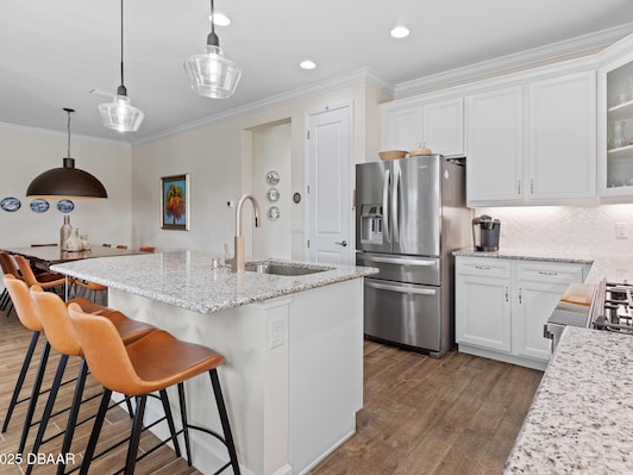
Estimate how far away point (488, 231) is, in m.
3.289
